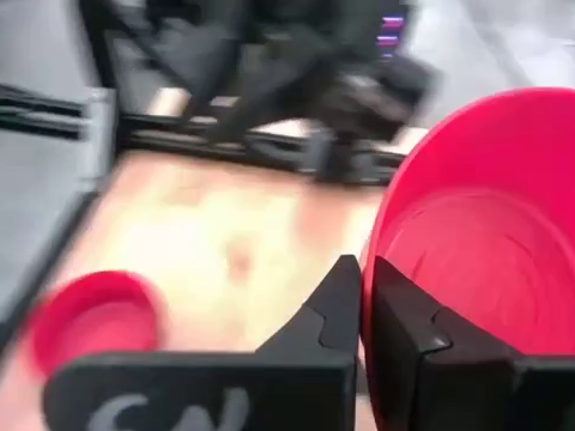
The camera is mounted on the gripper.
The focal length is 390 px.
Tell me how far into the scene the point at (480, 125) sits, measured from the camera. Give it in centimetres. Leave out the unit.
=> 12.6
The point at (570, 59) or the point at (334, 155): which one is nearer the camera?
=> point at (334, 155)
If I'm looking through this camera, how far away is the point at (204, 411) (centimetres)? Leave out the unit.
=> 3.8
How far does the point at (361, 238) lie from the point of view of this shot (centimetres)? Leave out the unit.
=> 60.5
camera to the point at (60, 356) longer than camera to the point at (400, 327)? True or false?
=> true
